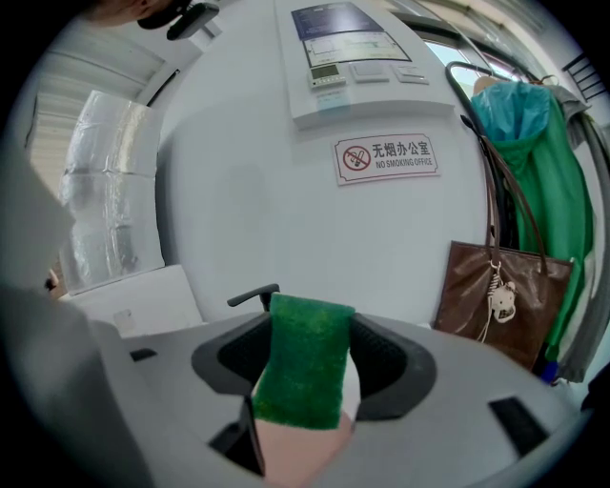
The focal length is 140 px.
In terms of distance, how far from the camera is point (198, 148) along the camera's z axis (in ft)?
1.307

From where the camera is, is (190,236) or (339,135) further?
(190,236)

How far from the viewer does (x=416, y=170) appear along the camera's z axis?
0.270m

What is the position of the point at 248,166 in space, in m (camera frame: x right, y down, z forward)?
(-0.173, -0.221, 0.363)

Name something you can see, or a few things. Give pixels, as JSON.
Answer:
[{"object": "brown bag", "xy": [500, 295]}, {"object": "pink plate", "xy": [295, 448]}, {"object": "green garment", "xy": [534, 143]}]

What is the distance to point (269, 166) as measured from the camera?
351mm

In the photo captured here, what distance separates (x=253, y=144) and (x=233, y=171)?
0.097 m

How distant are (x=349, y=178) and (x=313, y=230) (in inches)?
5.84

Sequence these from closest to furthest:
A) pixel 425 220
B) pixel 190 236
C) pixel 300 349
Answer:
pixel 300 349 → pixel 425 220 → pixel 190 236

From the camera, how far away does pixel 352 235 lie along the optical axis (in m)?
0.323

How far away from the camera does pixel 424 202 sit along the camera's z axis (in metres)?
0.275

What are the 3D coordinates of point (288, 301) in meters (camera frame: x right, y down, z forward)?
(-0.015, 0.043, 0.103)

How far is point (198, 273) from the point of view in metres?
0.446

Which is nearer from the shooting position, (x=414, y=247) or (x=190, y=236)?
(x=414, y=247)

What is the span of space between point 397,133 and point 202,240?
655 millimetres

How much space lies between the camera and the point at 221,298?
1.415 feet

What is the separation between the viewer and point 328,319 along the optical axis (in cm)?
10.0

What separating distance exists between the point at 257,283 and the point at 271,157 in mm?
351
